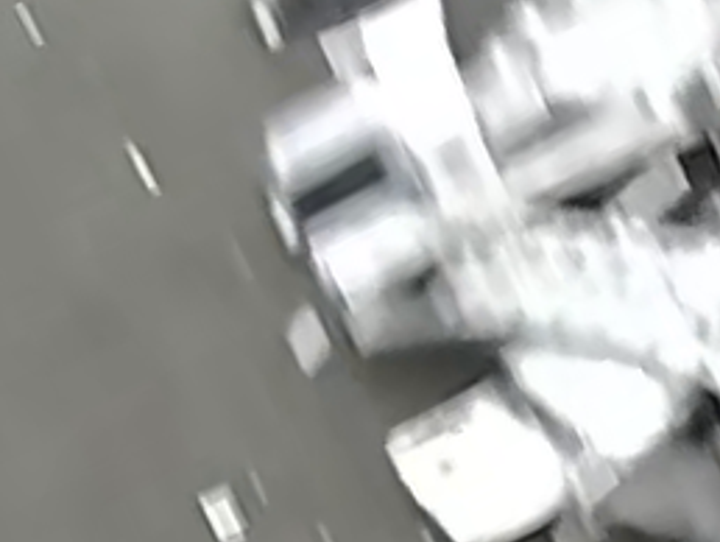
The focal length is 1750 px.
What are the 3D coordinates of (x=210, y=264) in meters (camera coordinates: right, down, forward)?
(-0.040, -0.002, 0.479)

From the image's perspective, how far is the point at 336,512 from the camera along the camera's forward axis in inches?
17.11

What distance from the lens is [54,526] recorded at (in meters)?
0.44

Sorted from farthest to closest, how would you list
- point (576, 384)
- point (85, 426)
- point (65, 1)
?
point (65, 1), point (85, 426), point (576, 384)

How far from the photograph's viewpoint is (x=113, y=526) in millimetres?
436

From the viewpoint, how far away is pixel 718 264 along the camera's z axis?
369 mm

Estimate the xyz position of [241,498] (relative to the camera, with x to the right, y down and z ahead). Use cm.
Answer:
(-2.9, 5.5, 43.8)

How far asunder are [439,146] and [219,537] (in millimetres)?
108

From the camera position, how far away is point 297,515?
1.427 ft

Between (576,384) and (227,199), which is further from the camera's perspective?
(227,199)

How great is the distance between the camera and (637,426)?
1.243 feet

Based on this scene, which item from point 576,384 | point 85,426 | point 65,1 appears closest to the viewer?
point 576,384

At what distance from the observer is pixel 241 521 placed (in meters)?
0.43

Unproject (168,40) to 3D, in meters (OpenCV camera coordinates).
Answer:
(-0.057, -0.068, 0.522)

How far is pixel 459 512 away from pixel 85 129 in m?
0.16

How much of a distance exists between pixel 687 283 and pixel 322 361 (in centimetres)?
11.9

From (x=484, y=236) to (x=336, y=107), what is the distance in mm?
79

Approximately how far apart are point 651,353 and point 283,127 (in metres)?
0.14

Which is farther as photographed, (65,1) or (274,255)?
(65,1)

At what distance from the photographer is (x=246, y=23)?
52.4cm

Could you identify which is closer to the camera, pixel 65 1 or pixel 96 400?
pixel 96 400

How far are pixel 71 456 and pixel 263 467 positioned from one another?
4.8 centimetres

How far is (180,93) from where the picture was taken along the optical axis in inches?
20.12
